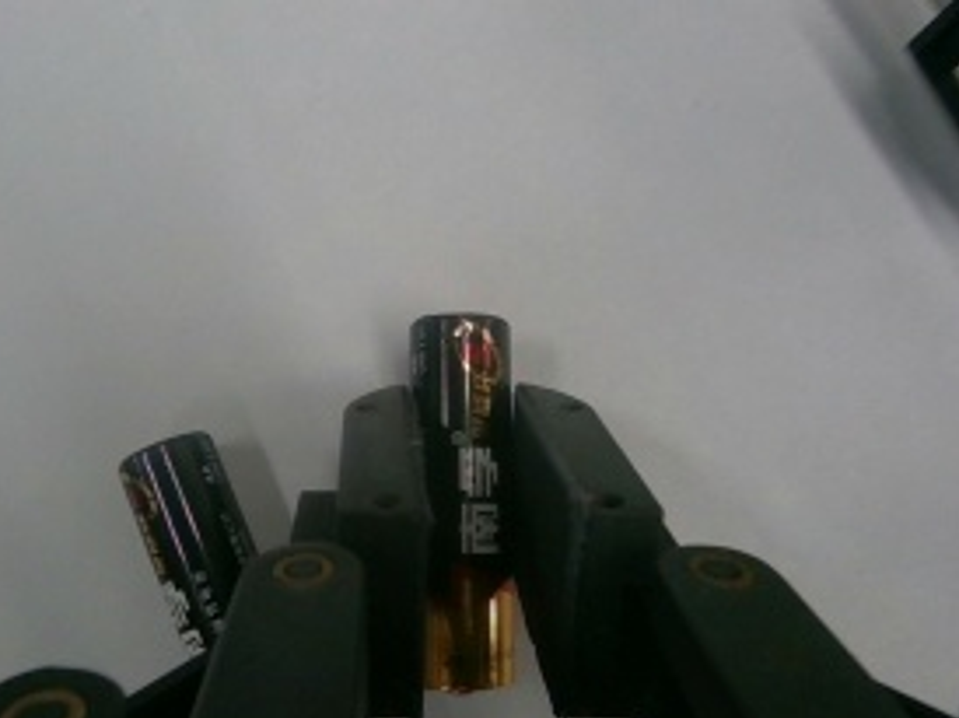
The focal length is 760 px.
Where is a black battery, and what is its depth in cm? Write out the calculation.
Position in the image: (173, 474)
Edge pixels: (152, 557), (244, 521)
Apparent span = sqrt((244 - 152)**2 + (557 - 521)**2) = 99 px
Real span ~ 1.3 cm
Distance = focal length * real span / apparent span = 760 * 1.3 / 99 = 10.0 cm
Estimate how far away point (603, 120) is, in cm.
12.2
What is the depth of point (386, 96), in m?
0.12
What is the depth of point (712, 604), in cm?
6.4
